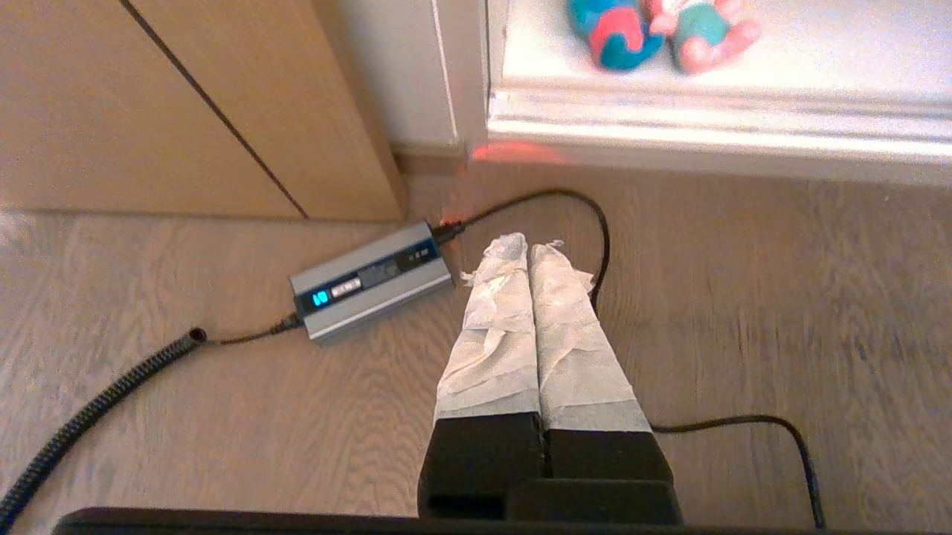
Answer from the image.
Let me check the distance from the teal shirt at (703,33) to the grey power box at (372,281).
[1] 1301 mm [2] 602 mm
[2] 602 mm
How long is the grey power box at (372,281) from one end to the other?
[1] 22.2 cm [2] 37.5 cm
[1] 22.2 cm
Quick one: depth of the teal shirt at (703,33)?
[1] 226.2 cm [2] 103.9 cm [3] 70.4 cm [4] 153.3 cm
[3] 70.4 cm
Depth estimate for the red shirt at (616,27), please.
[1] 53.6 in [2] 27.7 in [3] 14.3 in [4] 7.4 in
[2] 27.7 in
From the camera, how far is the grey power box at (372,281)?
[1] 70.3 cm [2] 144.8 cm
[1] 70.3 cm
